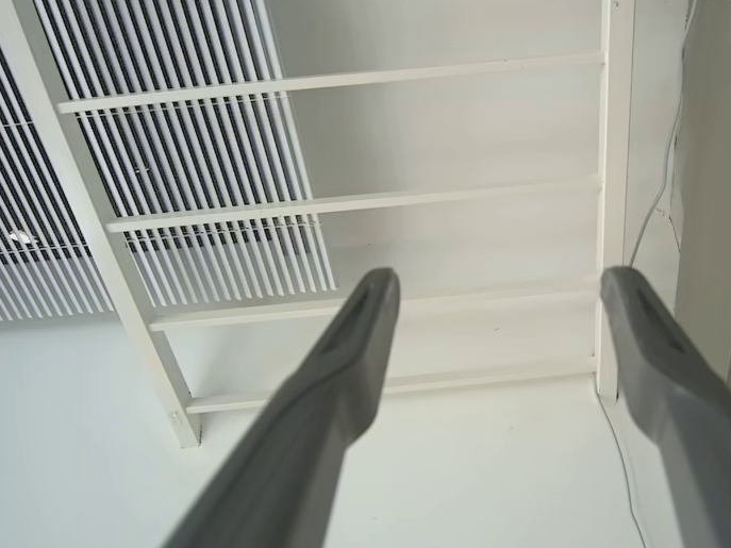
- i need the depth for pixel 565,112
Answer in centimeters.
- about 96.8 cm
- Out of pixel 534,416 and pixel 265,512, which one is the farther away?
- pixel 534,416
- For this photo, is pixel 229,59 or pixel 179,265 closer to the camera?
- pixel 229,59
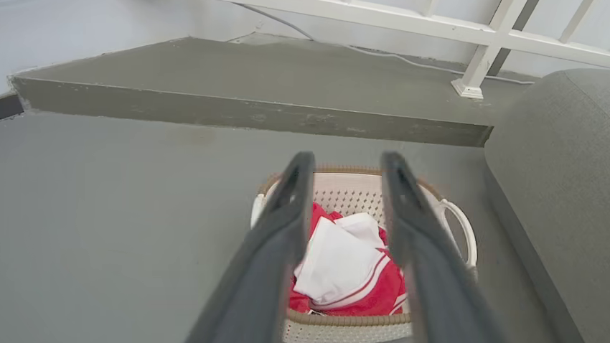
- i need the depth for pixel 526,292
Answer in centimeters.
- about 58.4 cm
- Out of pixel 590,29 and pixel 44,68, which one is the farther away?
- pixel 590,29
- For this photo, is pixel 158,252 or pixel 288,83 closer to the camera?
- pixel 158,252
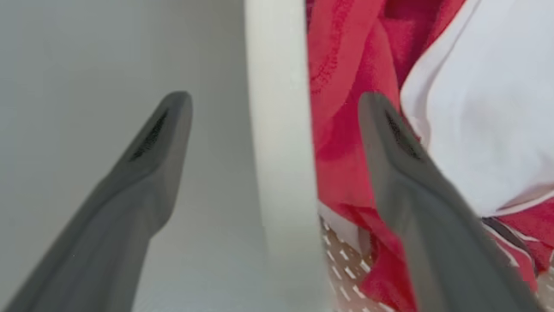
- i need the depth for pixel 21,146
Answer in centimeters.
- about 22.0 cm
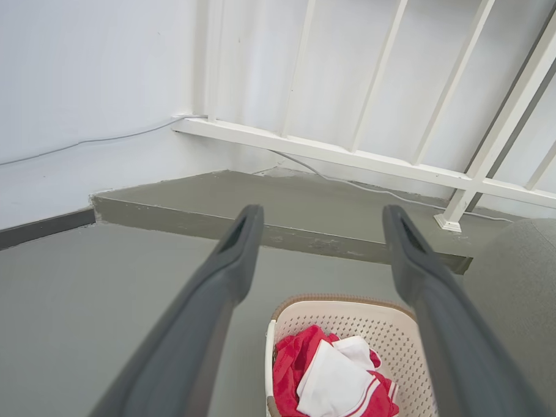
- i need the depth for pixel 537,247
Answer in centimeters.
- about 50.3 cm
